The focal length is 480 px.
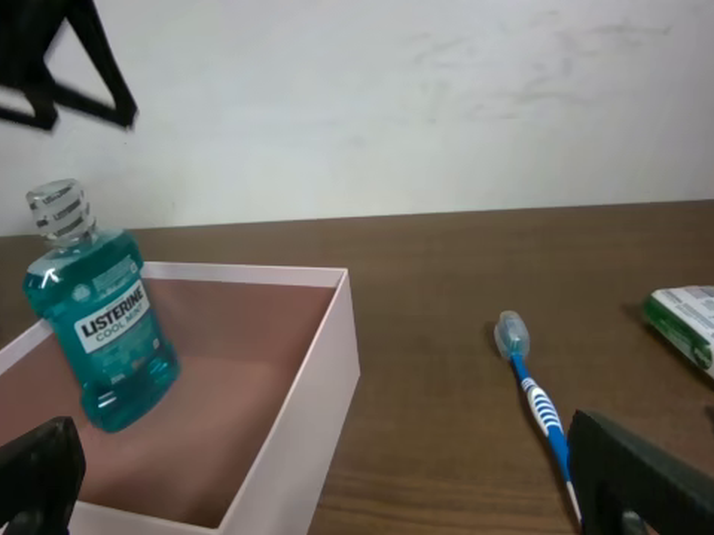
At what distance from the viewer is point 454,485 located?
0.927ft

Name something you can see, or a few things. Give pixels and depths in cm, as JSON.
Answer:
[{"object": "box", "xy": [317, 437], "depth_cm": 27.0}]

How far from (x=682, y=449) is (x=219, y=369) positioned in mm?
314

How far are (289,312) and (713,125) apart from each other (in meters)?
0.502

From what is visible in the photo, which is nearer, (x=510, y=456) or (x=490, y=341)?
(x=510, y=456)

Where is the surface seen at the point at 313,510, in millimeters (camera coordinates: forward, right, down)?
(269, -25, 137)

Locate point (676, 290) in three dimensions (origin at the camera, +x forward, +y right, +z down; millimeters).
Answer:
(384, 239, 17)

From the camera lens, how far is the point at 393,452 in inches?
12.03

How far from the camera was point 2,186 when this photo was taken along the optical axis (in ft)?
2.209

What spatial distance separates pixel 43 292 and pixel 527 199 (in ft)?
1.723

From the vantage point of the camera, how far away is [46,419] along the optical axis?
305 mm

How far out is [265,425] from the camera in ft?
1.091

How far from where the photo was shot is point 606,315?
16.14 inches

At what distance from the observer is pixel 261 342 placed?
37.6 centimetres

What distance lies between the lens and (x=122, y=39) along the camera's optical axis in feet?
1.813

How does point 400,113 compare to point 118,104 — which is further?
point 400,113

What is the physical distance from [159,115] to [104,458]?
1.440 feet

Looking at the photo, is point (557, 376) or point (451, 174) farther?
point (451, 174)
